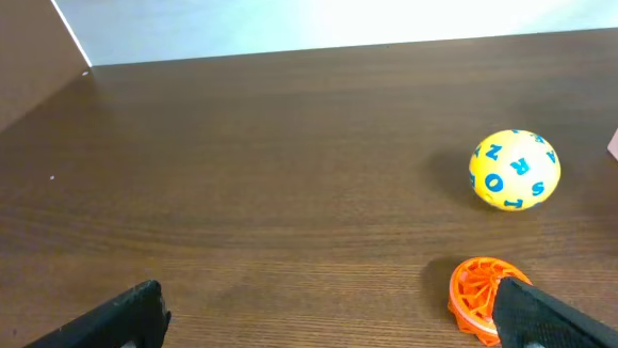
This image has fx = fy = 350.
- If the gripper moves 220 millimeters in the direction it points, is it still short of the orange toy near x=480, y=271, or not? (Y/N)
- N
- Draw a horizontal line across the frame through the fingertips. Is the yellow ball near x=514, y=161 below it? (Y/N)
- N.
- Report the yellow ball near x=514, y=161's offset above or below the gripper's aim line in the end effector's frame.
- The gripper should go 31 millimeters down.
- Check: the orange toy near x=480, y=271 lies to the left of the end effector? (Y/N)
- N
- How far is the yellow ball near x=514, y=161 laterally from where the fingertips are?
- Approximately 133 millimeters right.
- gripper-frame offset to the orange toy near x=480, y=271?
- Move the gripper 96 millimeters right, 85 millimeters down and 106 millimeters forward.
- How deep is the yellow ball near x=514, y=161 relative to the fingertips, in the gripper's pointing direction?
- 162 millimeters along the approach axis.
